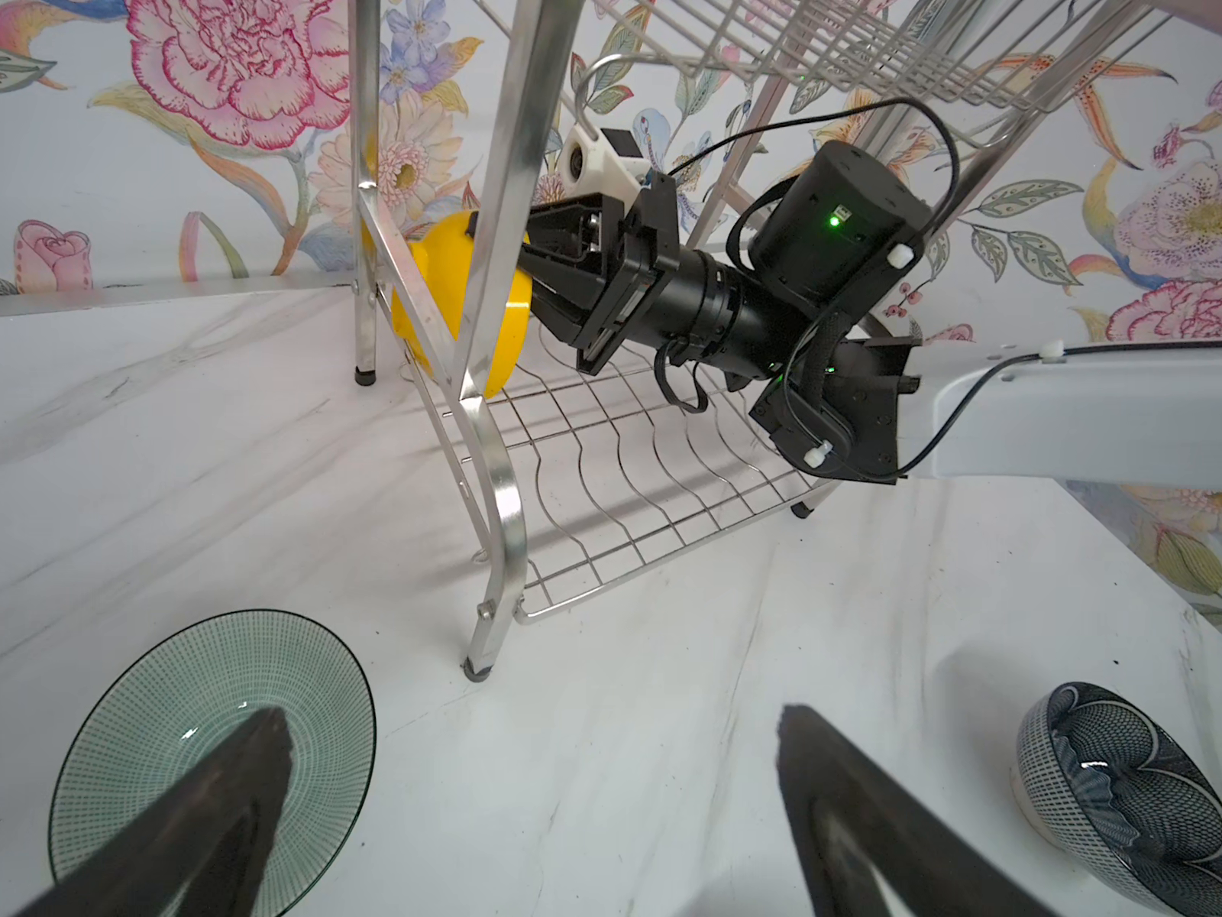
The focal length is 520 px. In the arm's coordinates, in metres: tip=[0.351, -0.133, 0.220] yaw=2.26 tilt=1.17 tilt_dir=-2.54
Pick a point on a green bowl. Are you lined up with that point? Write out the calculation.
Green bowl: at (166, 715)
Where the gripper would land if it went straight down: (433, 848)
Gap right in the picture ≈ -0.125 m
Gap up in the picture ≈ 0.041 m
Picture right, in the arm's axes = (cos(yaw), sin(yaw)) = (cos(2.26), sin(2.26)) = (-0.636, 0.772)
Picture up, in the arm's axes = (-sin(yaw), cos(yaw)) = (-0.772, -0.636)
Move = gap right · picture right + gap up · picture up = -0.125 · (-0.636, 0.772) + 0.041 · (-0.772, -0.636) = (0.048, -0.123) m
Goal = tip + move = (0.351, -0.133) + (0.048, -0.123) = (0.399, -0.256) m
Distance to move = √(0.048² + (-0.123)²) = 0.132 m
Lined up (within 0.02 m)? 0.132 ≥ 0.02, so no
